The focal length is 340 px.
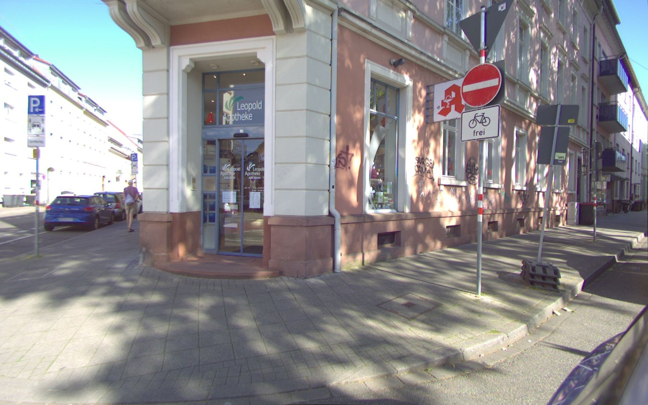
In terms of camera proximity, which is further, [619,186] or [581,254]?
[619,186]

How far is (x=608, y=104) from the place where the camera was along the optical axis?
20.8 metres

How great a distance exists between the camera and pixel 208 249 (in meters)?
6.51

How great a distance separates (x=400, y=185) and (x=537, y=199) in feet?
29.3

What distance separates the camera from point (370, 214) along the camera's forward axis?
6.23m

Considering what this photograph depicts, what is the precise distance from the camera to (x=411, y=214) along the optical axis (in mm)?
7102

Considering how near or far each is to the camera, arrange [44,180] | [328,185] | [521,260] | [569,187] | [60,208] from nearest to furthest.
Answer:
1. [328,185]
2. [521,260]
3. [60,208]
4. [569,187]
5. [44,180]

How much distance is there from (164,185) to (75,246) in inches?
185

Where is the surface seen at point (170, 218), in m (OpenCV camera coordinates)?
(-2.60, 0.33, 5.83)

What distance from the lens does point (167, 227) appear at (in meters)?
5.82

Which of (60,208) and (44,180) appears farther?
(44,180)

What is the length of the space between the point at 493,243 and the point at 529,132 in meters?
5.67

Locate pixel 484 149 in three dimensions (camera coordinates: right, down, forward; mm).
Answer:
(5335, -1527, 10849)

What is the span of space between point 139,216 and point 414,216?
5.34 m

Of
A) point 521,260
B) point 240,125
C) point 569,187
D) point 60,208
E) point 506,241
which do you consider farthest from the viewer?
point 569,187

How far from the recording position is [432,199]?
309 inches

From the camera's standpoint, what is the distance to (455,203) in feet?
28.3

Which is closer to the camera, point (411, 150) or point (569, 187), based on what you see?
point (411, 150)

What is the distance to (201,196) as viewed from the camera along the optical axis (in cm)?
652

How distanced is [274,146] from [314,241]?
1.62 metres

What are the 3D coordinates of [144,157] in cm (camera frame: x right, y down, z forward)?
(-311, -71, 596)

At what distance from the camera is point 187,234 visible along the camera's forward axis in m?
6.11

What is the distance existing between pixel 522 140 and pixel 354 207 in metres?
9.52
